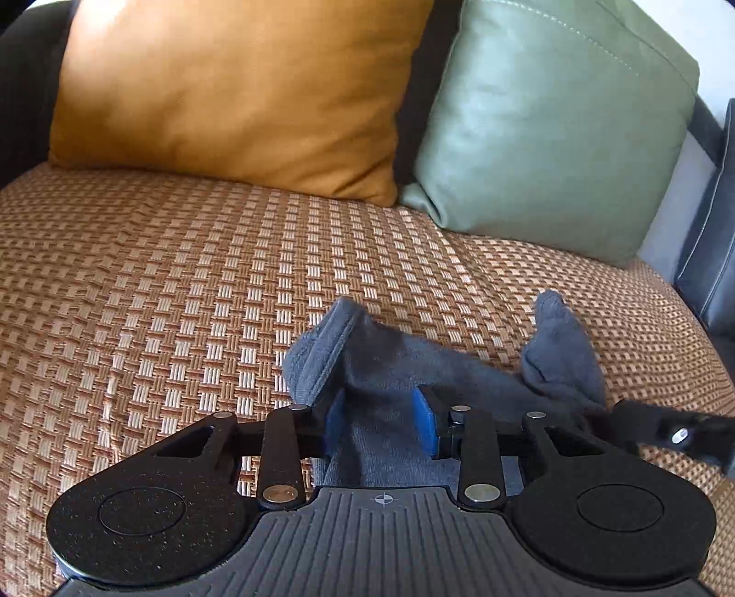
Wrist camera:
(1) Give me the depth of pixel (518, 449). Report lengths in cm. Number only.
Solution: 8.0
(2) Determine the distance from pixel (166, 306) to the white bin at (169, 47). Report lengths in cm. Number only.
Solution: not in this picture
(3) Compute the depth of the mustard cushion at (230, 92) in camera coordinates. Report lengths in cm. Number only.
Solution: 20.6
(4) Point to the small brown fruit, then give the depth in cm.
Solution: no small brown fruit visible
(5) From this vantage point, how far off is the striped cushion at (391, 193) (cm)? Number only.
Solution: not found
